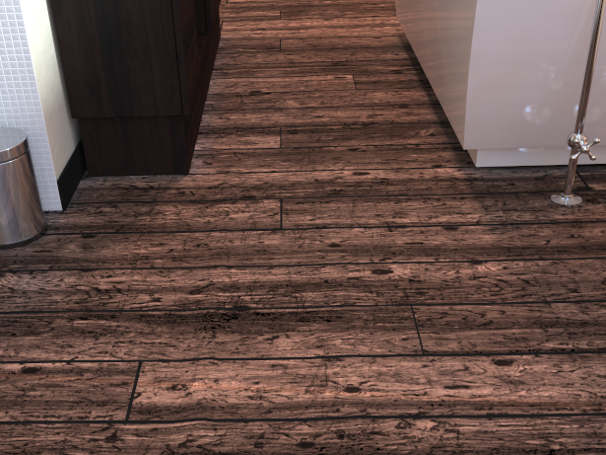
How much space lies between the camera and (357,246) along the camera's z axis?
2317 mm

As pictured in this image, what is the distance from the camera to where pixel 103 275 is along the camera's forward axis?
2193 millimetres

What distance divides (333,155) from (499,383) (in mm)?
1298

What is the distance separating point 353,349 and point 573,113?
1133mm

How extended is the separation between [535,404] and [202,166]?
4.85 ft

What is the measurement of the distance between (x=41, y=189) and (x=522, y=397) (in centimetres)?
150

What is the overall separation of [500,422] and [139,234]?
1164 mm

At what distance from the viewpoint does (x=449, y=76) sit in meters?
2.79

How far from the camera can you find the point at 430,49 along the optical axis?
3.18 metres

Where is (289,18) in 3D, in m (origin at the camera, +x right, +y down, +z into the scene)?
(-0.08, -1.10, 4.70)

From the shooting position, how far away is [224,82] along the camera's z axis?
3.68 m

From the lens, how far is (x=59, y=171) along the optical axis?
2.55 meters

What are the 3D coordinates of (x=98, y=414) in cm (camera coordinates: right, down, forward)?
(-41, 37, 169)

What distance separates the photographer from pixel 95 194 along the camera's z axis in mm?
2652

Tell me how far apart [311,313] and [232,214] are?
0.59m

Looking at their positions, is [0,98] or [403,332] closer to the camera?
[403,332]

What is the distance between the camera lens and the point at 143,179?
276cm

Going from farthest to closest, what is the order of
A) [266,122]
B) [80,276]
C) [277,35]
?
[277,35] → [266,122] → [80,276]

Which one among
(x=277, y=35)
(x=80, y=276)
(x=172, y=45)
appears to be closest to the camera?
(x=80, y=276)

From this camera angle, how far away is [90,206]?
2573 mm

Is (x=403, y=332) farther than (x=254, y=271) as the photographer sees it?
No

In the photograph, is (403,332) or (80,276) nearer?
(403,332)

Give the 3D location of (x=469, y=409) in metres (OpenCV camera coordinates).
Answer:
(0.32, 0.35, 1.70)
